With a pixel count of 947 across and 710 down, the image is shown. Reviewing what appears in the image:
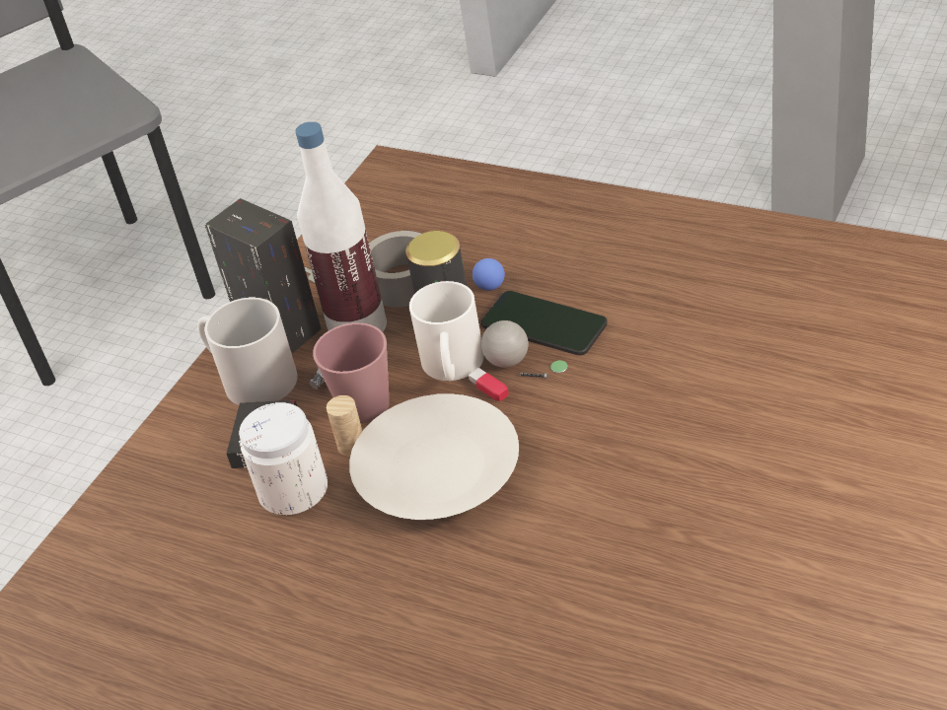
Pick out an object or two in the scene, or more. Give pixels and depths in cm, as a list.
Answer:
- cup (351,356): 169.9 cm
- cylinder (344,422): 161.1 cm

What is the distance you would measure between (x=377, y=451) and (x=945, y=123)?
2011mm

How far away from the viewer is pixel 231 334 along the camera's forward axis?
1.752 meters

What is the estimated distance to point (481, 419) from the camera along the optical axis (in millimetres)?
1641

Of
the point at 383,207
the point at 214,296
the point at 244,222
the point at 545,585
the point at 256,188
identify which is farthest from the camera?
the point at 256,188

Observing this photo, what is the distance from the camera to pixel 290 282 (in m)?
1.742

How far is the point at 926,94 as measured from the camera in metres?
3.243

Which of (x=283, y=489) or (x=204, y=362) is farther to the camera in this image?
(x=204, y=362)

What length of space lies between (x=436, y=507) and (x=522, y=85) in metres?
2.117

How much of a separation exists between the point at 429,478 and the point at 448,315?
0.790 ft

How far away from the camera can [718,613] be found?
55.78 inches

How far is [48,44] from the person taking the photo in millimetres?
3982

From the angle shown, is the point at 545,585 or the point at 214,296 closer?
the point at 545,585

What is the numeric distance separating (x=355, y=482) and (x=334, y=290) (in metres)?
0.269

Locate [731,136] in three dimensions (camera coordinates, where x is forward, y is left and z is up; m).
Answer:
(3.223, -0.586, 0.496)

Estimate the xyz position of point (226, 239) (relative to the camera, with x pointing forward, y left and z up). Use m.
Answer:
(1.707, 0.297, 0.139)

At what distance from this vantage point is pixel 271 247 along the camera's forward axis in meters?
1.693

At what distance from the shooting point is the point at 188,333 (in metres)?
2.962
